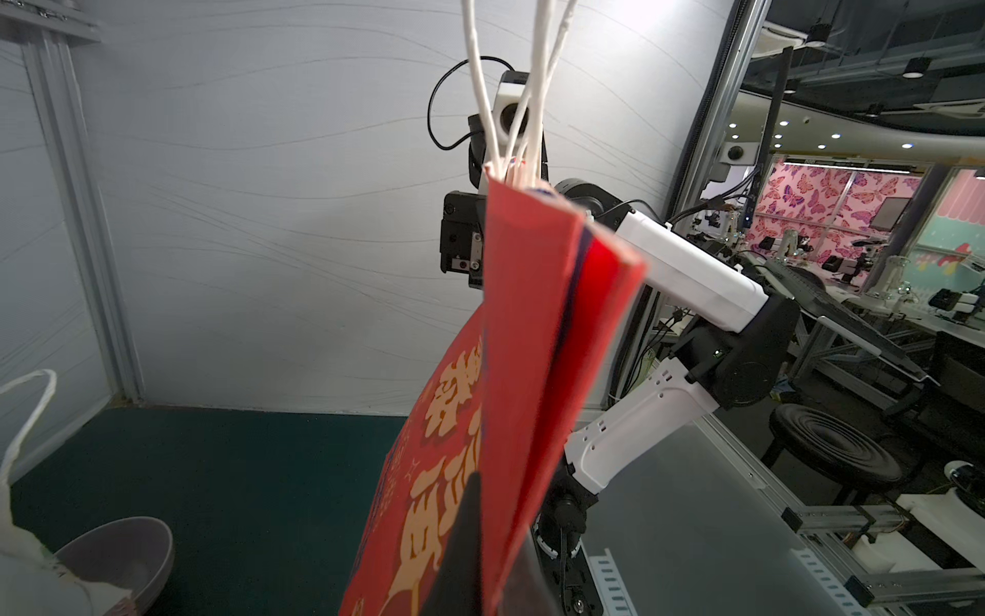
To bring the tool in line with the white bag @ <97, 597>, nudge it left.
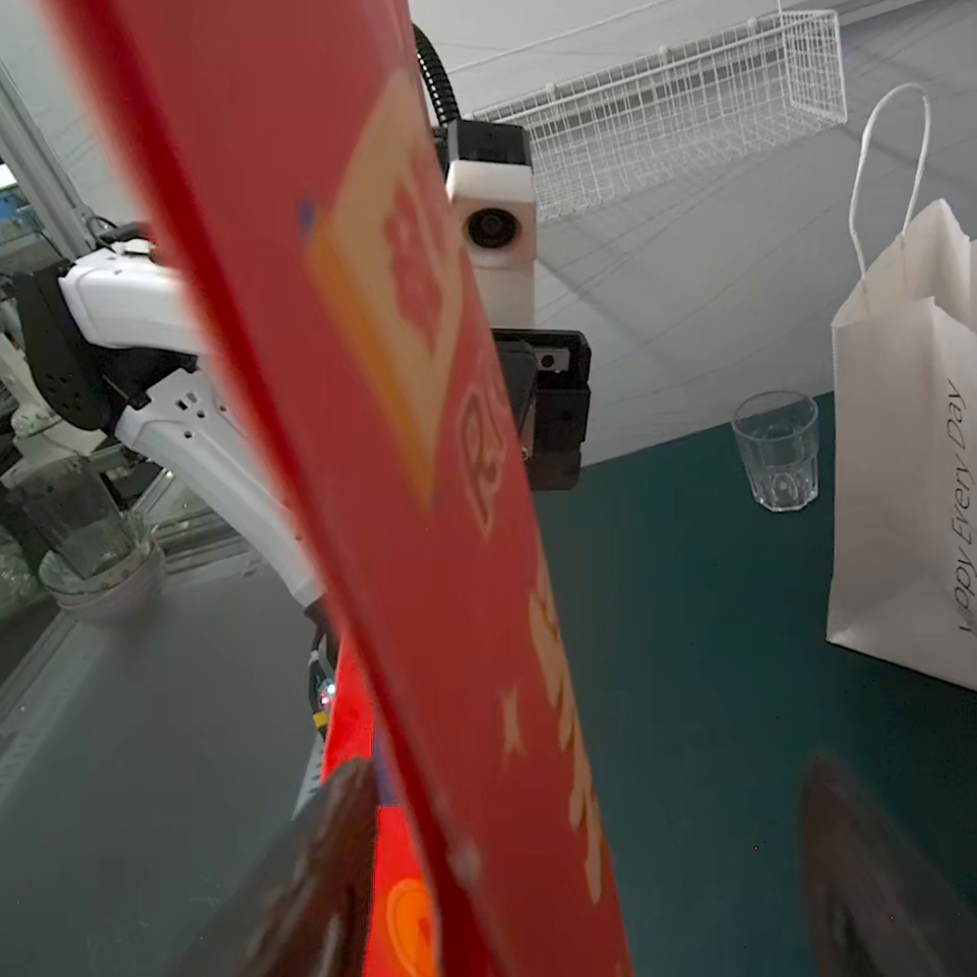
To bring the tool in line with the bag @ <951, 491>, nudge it right.
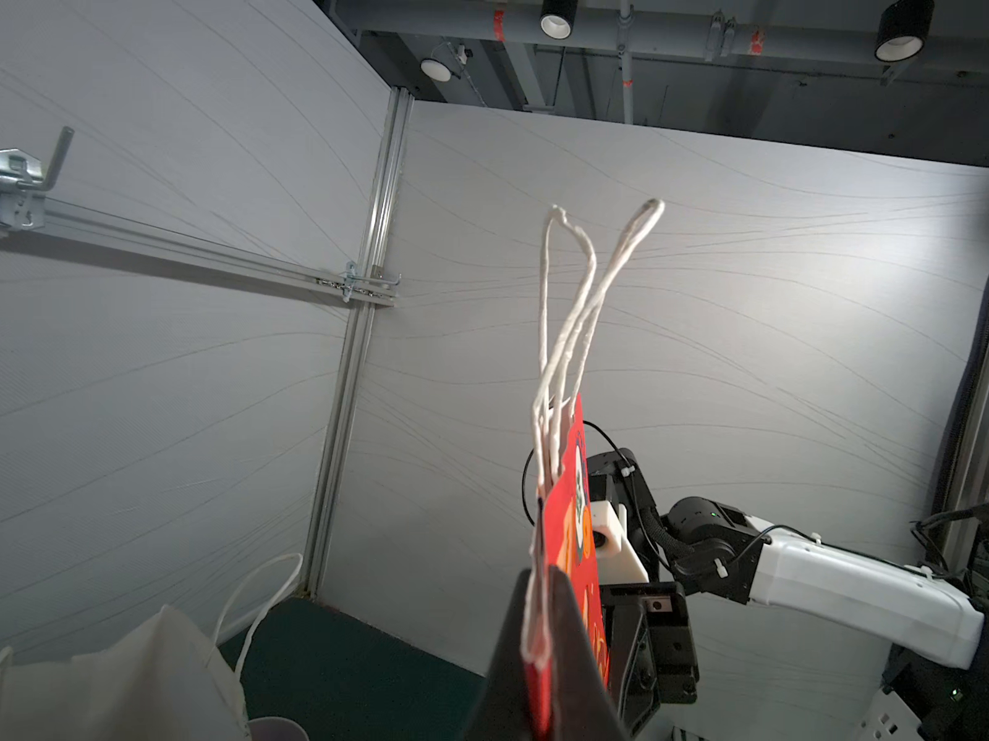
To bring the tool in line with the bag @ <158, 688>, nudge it left.
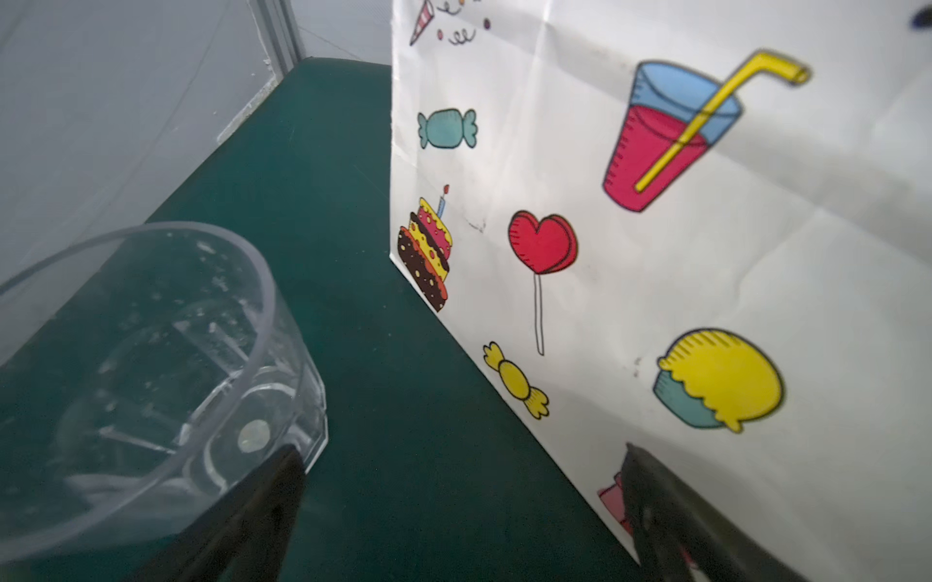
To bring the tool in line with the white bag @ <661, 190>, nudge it right.
